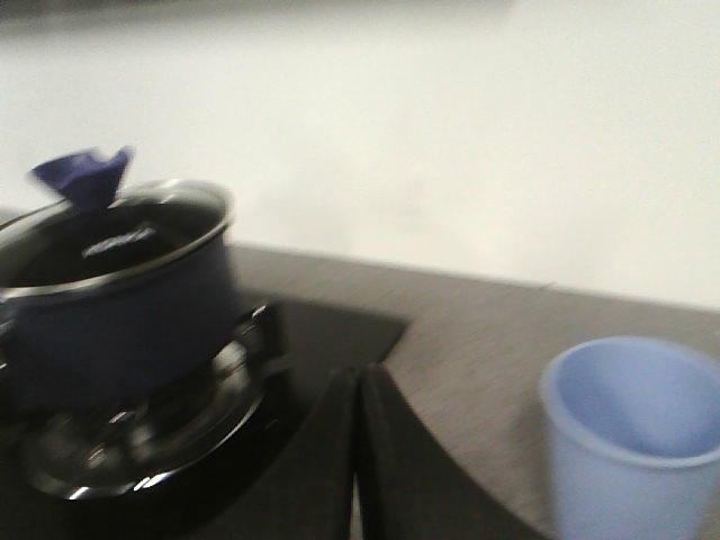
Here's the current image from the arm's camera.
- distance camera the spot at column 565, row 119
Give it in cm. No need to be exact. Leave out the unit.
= 47
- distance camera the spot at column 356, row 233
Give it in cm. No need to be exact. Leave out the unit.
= 62
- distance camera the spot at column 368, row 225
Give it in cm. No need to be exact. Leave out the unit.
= 61
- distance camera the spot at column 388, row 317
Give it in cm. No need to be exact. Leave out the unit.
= 50
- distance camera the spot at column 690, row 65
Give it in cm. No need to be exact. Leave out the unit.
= 41
